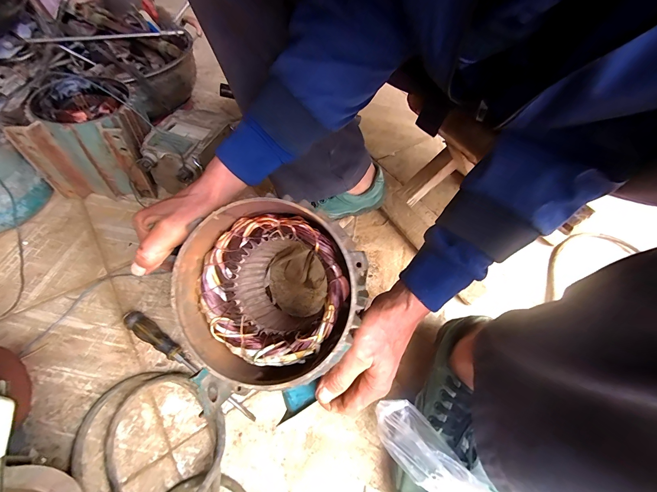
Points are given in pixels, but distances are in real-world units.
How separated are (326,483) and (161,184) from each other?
553mm

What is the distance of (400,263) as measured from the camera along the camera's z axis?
57.0cm

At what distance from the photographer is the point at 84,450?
36.6 centimetres

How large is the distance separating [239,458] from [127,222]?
44.6cm

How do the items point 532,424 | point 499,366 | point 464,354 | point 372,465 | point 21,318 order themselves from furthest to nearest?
point 21,318 → point 372,465 → point 464,354 → point 499,366 → point 532,424

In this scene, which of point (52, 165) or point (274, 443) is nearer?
point (274, 443)

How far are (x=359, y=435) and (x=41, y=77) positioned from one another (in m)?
0.83

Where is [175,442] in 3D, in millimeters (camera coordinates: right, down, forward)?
(-196, 251, 380)

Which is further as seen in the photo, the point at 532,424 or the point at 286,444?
the point at 286,444

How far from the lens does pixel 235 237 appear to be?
29.2 cm

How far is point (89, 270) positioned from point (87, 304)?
6.4cm

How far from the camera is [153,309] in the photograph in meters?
0.48

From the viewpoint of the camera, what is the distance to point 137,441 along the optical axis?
0.38 m

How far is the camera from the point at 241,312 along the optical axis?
32.6 centimetres

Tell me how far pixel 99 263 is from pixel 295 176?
1.211 ft

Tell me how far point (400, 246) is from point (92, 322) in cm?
53.8

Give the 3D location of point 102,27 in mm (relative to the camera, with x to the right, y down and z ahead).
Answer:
(-497, -481, 653)

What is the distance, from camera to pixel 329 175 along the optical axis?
1.578ft

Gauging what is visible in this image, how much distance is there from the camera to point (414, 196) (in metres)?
0.60

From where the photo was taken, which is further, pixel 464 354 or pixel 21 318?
pixel 21 318

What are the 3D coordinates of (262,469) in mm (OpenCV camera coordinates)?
(-83, 282, 375)

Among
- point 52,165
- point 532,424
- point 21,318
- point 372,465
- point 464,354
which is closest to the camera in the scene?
point 532,424

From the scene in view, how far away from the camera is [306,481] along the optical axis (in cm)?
37.0
